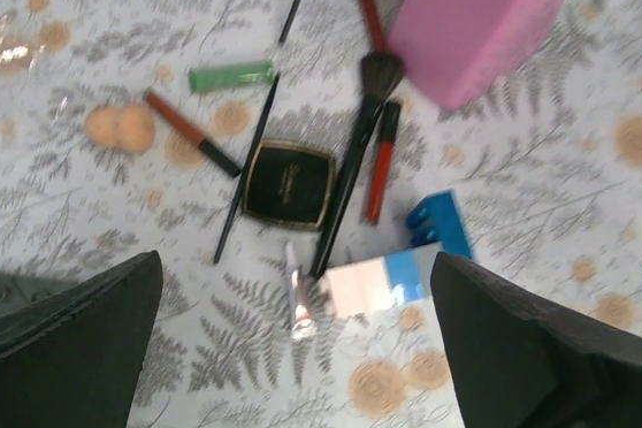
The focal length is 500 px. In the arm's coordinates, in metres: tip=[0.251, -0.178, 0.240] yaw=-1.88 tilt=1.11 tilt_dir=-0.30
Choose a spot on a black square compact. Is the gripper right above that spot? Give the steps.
Black square compact: pixel (292, 168)
Where the gripper would land: (299, 300)
Offset right in the image ≈ -0.005 m
Offset up in the image ≈ 0.098 m
Image right, in the arm's axes = (cos(yaw), sin(yaw)) = (cos(-1.88), sin(-1.88)) = (-0.304, -0.953)
Image up, in the arm's axes = (-sin(yaw), cos(yaw)) = (0.953, -0.304)
Move = offset right · image right + offset up · image up = -0.005 · (-0.304, -0.953) + 0.098 · (0.953, -0.304) = (0.095, -0.025) m
Target = tip + move = (0.251, -0.178) + (0.095, -0.025) = (0.346, -0.203) m
Length of the move = √(0.095² + (-0.025)²) = 0.098 m
Lined up (within 0.02 m)? 0.098 ≥ 0.02, so no
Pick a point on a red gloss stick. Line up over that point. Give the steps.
Red gloss stick: pixel (390, 111)
Where the gripper would land: (299, 300)
Offset right in the image ≈ 0.072 m
Offset up in the image ≈ 0.148 m
Image right, in the arm's axes = (cos(yaw), sin(yaw)) = (cos(-1.88), sin(-1.88)) = (-0.304, -0.953)
Image up, in the arm's axes = (-sin(yaw), cos(yaw)) = (0.953, -0.304)
Move = offset right · image right + offset up · image up = 0.072 · (-0.304, -0.953) + 0.148 · (0.953, -0.304) = (0.119, -0.114) m
Target = tip + move = (0.251, -0.178) + (0.119, -0.114) = (0.370, -0.292) m
Length of the move = √(0.119² + (-0.114)²) = 0.165 m
Lined up to begin with (within 0.02 m)? 0.165 ≥ 0.02, so no
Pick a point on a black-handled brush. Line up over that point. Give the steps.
Black-handled brush: pixel (381, 68)
Where the gripper would land: (299, 300)
Offset right in the image ≈ 0.066 m
Offset up in the image ≈ 0.183 m
Image right, in the arm's axes = (cos(yaw), sin(yaw)) = (cos(-1.88), sin(-1.88)) = (-0.304, -0.953)
Image up, in the arm's axes = (-sin(yaw), cos(yaw)) = (0.953, -0.304)
Move = offset right · image right + offset up · image up = 0.066 · (-0.304, -0.953) + 0.183 · (0.953, -0.304) = (0.154, -0.119) m
Target = tip + move = (0.251, -0.178) + (0.154, -0.119) = (0.405, -0.297) m
Length of the move = √(0.154² + (-0.119)²) = 0.195 m
Lined up to begin with (within 0.02 m)? 0.195 ≥ 0.02, so no
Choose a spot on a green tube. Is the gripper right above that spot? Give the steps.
Green tube: pixel (211, 77)
Where the gripper would land: (299, 300)
Offset right in the image ≈ -0.071 m
Offset up in the image ≈ 0.175 m
Image right, in the arm's axes = (cos(yaw), sin(yaw)) = (cos(-1.88), sin(-1.88)) = (-0.304, -0.953)
Image up, in the arm's axes = (-sin(yaw), cos(yaw)) = (0.953, -0.304)
Move = offset right · image right + offset up · image up = -0.071 · (-0.304, -0.953) + 0.175 · (0.953, -0.304) = (0.188, 0.014) m
Target = tip + move = (0.251, -0.178) + (0.188, 0.014) = (0.439, -0.164) m
Length of the move = √(0.188² + 0.014²) = 0.189 m
Lined up (within 0.02 m)? 0.189 ≥ 0.02, so no
